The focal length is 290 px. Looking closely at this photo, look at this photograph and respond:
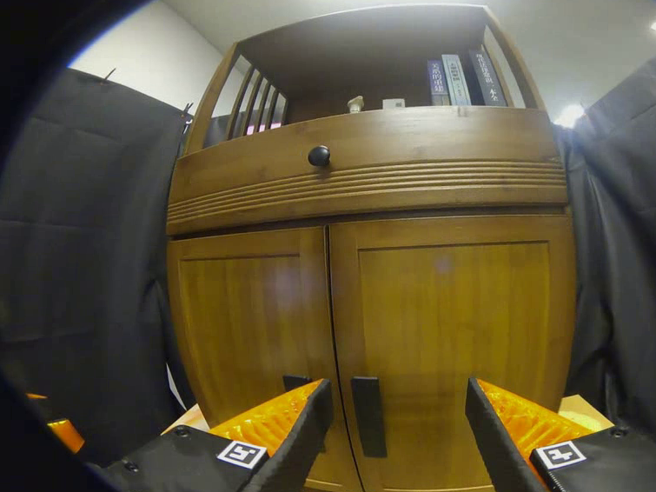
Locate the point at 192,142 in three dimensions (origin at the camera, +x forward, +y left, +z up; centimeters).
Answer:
(41.9, 25.1, 20.4)

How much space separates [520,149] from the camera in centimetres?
23.5

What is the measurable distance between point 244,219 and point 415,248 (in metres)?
0.210

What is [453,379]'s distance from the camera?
24.6cm

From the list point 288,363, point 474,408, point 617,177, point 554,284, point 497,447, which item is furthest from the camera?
point 617,177

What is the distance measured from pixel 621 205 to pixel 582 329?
58.7 centimetres

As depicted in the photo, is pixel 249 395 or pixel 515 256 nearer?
pixel 515 256

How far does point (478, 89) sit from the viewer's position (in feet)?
1.269

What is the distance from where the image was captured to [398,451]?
0.260 metres

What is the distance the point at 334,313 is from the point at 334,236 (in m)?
0.095

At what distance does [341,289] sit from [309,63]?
2.112ft

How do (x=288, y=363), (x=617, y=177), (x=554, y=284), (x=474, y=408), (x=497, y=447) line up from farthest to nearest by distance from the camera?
1. (x=617, y=177)
2. (x=288, y=363)
3. (x=554, y=284)
4. (x=474, y=408)
5. (x=497, y=447)

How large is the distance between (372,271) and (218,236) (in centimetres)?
21.3

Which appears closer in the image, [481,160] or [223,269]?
[481,160]

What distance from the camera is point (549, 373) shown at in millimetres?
204

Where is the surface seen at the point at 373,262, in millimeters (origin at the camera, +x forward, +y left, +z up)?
(283, -46, -19)

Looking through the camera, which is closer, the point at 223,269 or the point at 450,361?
the point at 450,361

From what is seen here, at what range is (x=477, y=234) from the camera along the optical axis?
0.809ft

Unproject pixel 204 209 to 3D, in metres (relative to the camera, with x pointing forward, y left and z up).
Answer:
(0.365, 0.177, 0.059)

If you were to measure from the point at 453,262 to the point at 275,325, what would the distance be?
21.9cm

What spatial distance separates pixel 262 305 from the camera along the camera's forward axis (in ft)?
1.072

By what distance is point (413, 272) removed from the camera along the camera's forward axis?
0.268 meters

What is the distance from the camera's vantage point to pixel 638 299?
0.442 meters
